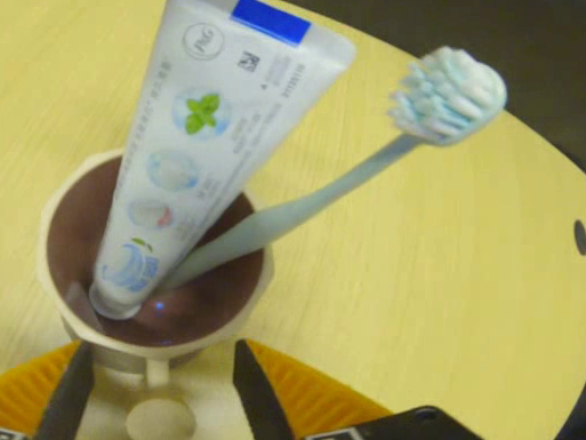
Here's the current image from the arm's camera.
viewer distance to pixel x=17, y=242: 0.178 m
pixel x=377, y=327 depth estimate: 0.238 m
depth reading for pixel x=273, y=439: 0.091 m
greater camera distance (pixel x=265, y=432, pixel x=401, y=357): Pixel x=401, y=357
